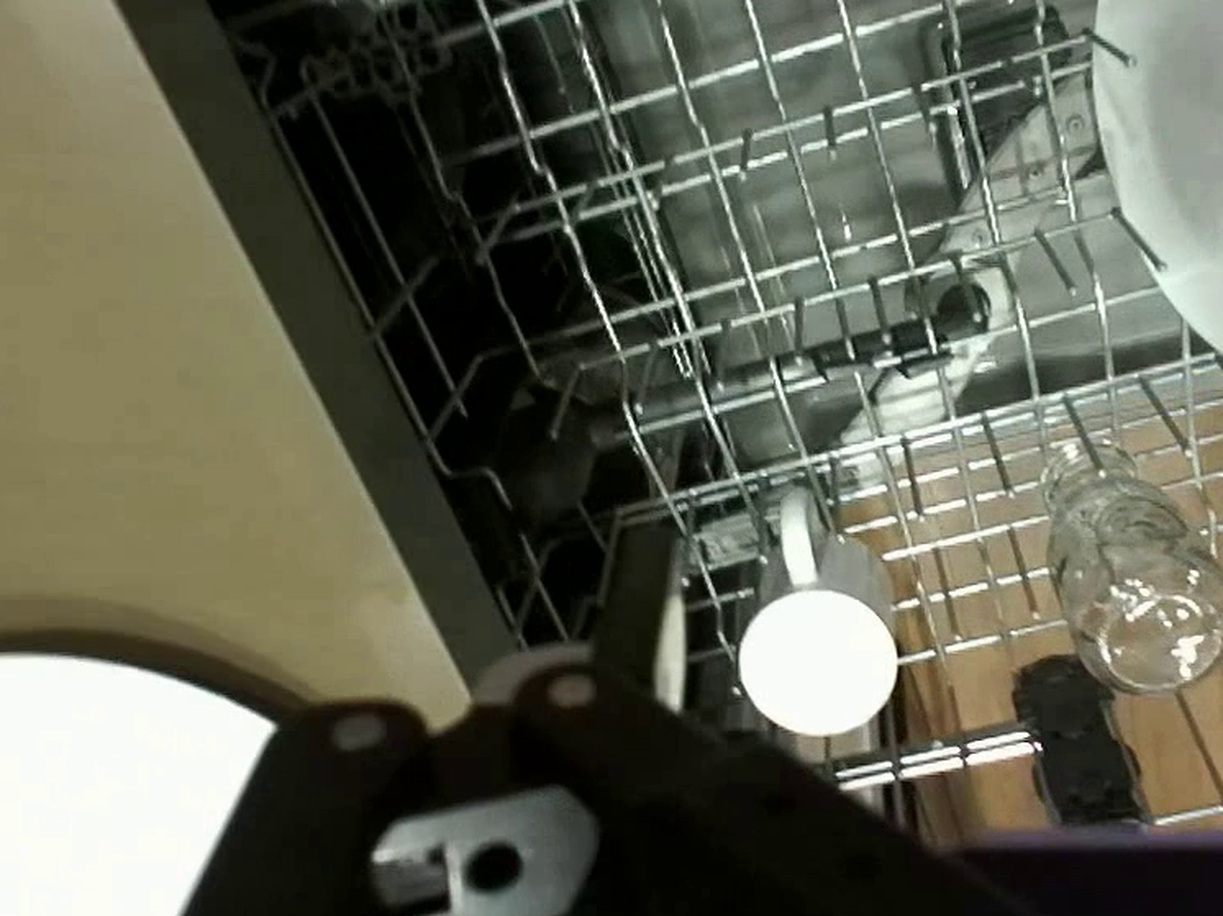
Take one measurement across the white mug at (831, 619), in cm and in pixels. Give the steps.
Actual size: about 7.1 cm
Endpoints: (759, 599), (892, 637)
Size in the image = sqrt((892 - 759)^2 + (637 - 599)^2) = 138 px
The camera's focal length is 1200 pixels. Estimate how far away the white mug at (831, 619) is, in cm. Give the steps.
Distance = focal length * actual size / size in the image = 1200 * 7.1 / 138 = 61.7 cm
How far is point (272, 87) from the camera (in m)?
0.505
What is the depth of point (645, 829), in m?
0.094
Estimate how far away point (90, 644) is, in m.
0.343
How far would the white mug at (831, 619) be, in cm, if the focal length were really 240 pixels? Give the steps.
Distance = focal length * actual size / size in the image = 240 * 7.1 / 138 = 12.3 cm
